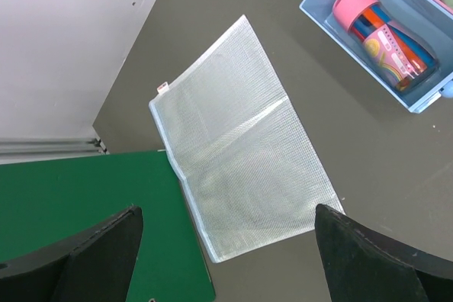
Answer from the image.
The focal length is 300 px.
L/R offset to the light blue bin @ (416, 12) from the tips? For the light blue bin @ (416, 12): 20.1 cm right.
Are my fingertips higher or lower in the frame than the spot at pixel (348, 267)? The fingertips are higher in the frame.
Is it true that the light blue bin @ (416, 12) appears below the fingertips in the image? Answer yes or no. No.
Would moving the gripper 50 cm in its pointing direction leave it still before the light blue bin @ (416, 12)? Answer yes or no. No.
